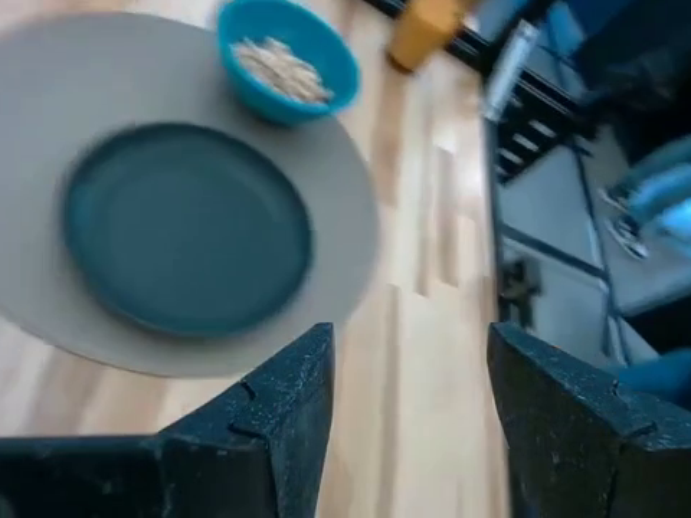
The distance between the lens and the surface at (559, 274) is 225.3 cm.
The surface at (128, 151) is at a depth of 39.0 cm.
From the surface at (193, 272) to the surface at (323, 282) it is 12.0 cm.
For the surface at (193, 272) versus the surface at (323, 282), closer to the camera is the surface at (193, 272).
The segment joining the surface at (170, 351) and the surface at (128, 384) has a length of 3.5 cm.
The surface at (128, 384) sits 33.2 cm from the camera.
The estimated depth of the surface at (644, 229) from the camera is 285.7 cm.
